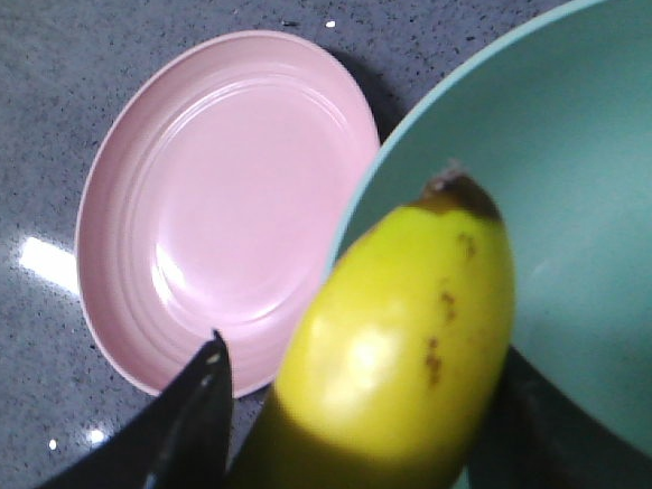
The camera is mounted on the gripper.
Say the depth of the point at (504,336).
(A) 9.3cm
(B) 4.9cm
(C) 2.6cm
(A)
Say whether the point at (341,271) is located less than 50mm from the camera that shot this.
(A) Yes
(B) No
(B)
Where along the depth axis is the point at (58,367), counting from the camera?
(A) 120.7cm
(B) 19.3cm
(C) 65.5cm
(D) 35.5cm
(D)
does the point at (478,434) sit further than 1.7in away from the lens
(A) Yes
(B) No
(A)
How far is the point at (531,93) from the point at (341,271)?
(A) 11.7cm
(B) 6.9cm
(A)
